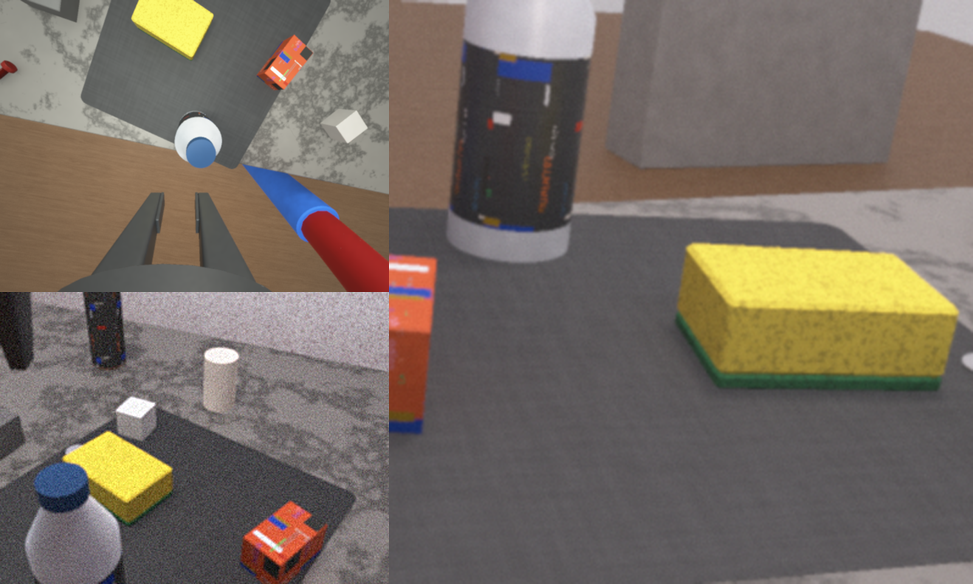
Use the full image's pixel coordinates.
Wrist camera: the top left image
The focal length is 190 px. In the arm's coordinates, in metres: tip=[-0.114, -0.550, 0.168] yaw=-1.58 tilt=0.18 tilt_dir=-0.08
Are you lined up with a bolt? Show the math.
Bolt: pixel (7, 68)
Spot straight below the gripper: (183, 150)
Error right in the image ≈ -0.275 m
Error up in the image ≈ 0.096 m
Image right, in the arm's axes = (cos(yaw), sin(yaw)) = (cos(-1.58), sin(-1.58)) = (-0.009, -1.000)
Image up, in the arm's axes = (-sin(yaw), cos(yaw)) = (1.000, -0.009)
Move = error right × image right + error up × image up = -0.275 × (-0.009, -1.000) + 0.096 × (1.000, -0.009) = (0.098, 0.274) m
New position = tip + move = (-0.114, -0.550) + (0.098, 0.274) = (-0.016, -0.276) m
Length of the move = √(0.098² + 0.274²) = 0.291 m
Lined up (within 0.02 m)? 0.291 ≥ 0.02, so no
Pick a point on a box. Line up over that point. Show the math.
Box: pixel (284, 63)
Spot straight below the gripper: (183, 150)
Error right in the image ≈ 0.151 m
Error up in the image ≈ 0.109 m
Image right, in the arm's axes = (cos(yaw), sin(yaw)) = (cos(-1.58), sin(-1.58)) = (-0.009, -1.000)
Image up, in the arm's axes = (-sin(yaw), cos(yaw)) = (1.000, -0.009)
Move = error right × image right + error up × image up = 0.151 × (-0.009, -1.000) + 0.109 × (1.000, -0.009) = (0.108, -0.152) m
New position = tip + move = (-0.114, -0.550) + (0.108, -0.152) = (-0.006, -0.702) m
Length of the move = √(0.108² + (-0.152)²) = 0.186 m
Lined up already (within 0.02 m)? 0.186 ≥ 0.02, so no
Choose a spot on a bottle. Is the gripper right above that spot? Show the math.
Bottle: pixel (198, 146)
Spot straight below the gripper: (183, 150)
Error right in the image ≈ 0.015 m
Error up in the image ≈ 0.012 m
Image right, in the arm's axes = (cos(yaw), sin(yaw)) = (cos(-1.58), sin(-1.58)) = (-0.009, -1.000)
Image up, in the arm's axes = (-sin(yaw), cos(yaw)) = (1.000, -0.009)
Move = error right × image right + error up × image up = 0.015 × (-0.009, -1.000) + 0.012 × (1.000, -0.009) = (0.012, -0.015) m
New position = tip + move = (-0.114, -0.550) + (0.012, -0.015) = (-0.102, -0.565) m
Length of the move = √(0.012² + (-0.015)²) = 0.019 m
Lined up (within 0.02 m)? 0.019 < 0.02, so yes
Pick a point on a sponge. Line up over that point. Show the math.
Sponge: pixel (174, 23)
Spot straight below the gripper: (183, 150)
Error right in the image ≈ -0.015 m
Error up in the image ≈ 0.158 m
Image right, in the arm's axes = (cos(yaw), sin(yaw)) = (cos(-1.58), sin(-1.58)) = (-0.009, -1.000)
Image up, in the arm's axes = (-sin(yaw), cos(yaw)) = (1.000, -0.009)
Move = error right × image right + error up × image up = -0.015 × (-0.009, -1.000) + 0.158 × (1.000, -0.009) = (0.158, 0.014) m
New position = tip + move = (-0.114, -0.550) + (0.158, 0.014) = (0.044, -0.536) m
Length of the move = √(0.158² + 0.014²) = 0.159 m
Lined up already (within 0.02 m)? 0.159 ≥ 0.02, so no
